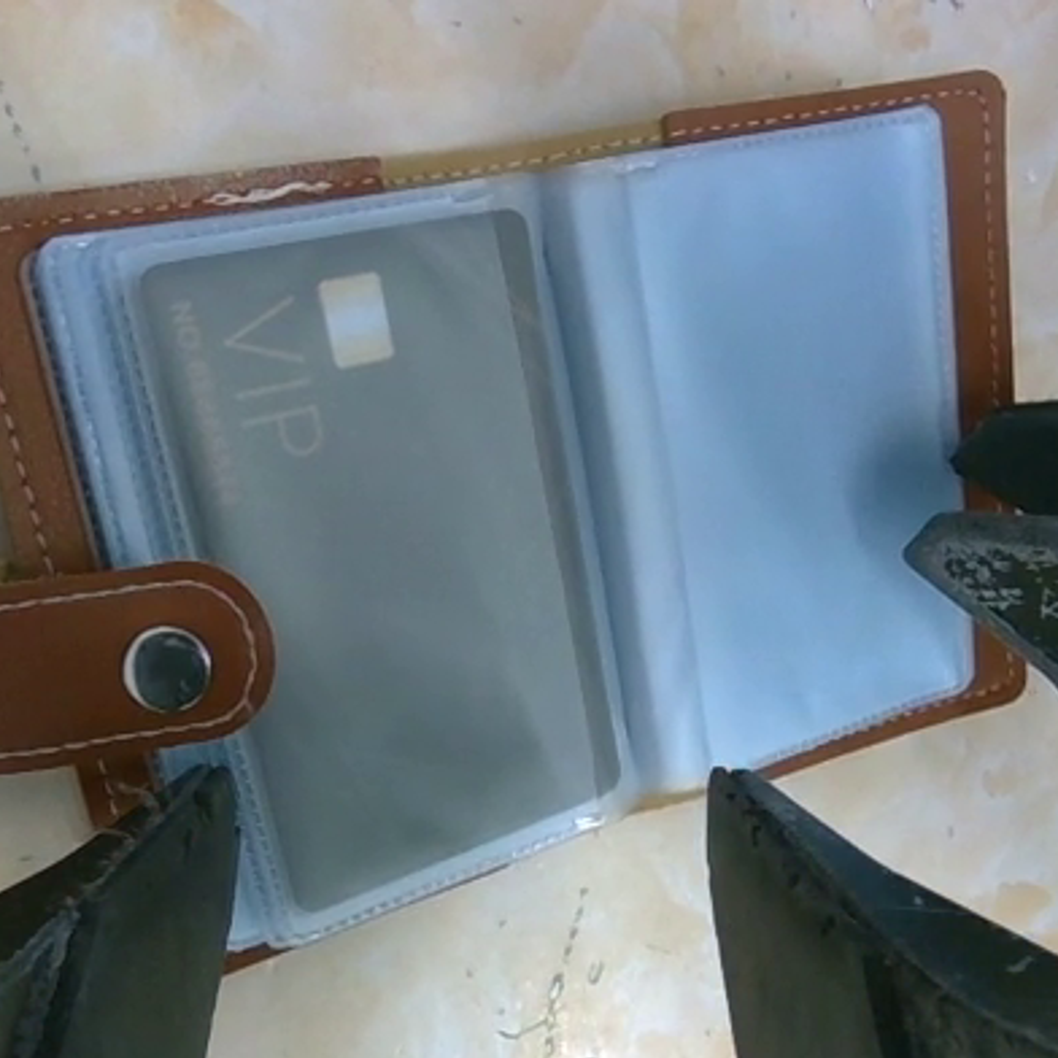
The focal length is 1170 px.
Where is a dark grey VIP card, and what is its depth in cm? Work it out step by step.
Location: (352, 376)
Endpoints: (326, 238), (443, 859)
Apparent size = √((443 − 326)² + (859 − 238)²) = 632 px
Real size ≈ 8.5 cm
Depth = focal length × real size / apparent size = 1170 × 8.5 / 632 = 15.7 cm
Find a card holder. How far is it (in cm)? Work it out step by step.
Location: (533, 406)
Endpoints: (467, 164), (555, 841)
Apparent size = √((555 − 467)² + (841 − 164)²) = 683 px
Real size ≈ 9.6 cm
Depth = focal length × real size / apparent size = 1170 × 9.6 / 683 = 16.4 cm
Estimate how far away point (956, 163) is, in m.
0.174
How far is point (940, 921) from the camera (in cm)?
9.5
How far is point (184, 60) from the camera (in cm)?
14.6
